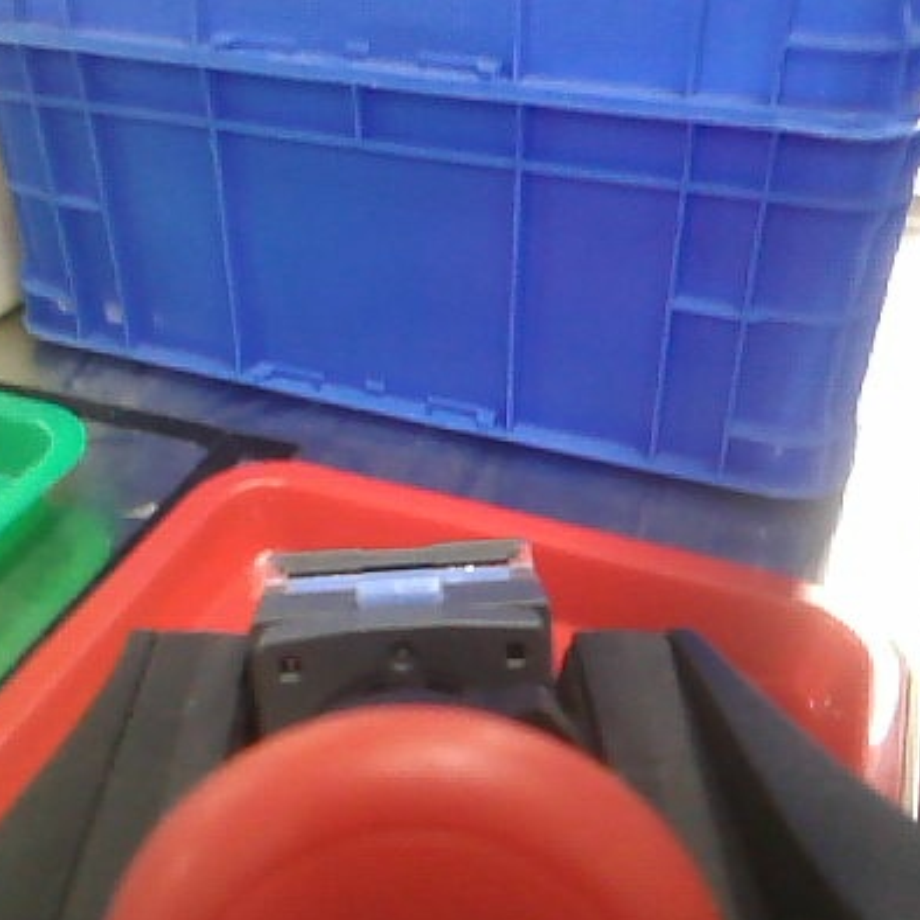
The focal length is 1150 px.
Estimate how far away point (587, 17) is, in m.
0.410
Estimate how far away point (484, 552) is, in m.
0.133
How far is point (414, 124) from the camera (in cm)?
45.4
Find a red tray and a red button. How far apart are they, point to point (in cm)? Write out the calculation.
Red tray: pixel (248, 540), depth ≈ 44.5 cm
Red button: pixel (414, 876), depth ≈ 7.3 cm
Difference in the image plane ≈ 6.7 cm
Depth difference = 44.5 - 7.3 = 37.2 cm
Total distance = sqrt(difference in the image plane^2 + depth difference^2) = sqrt(6.7^2 + 37.2^2) = 37.8 cm
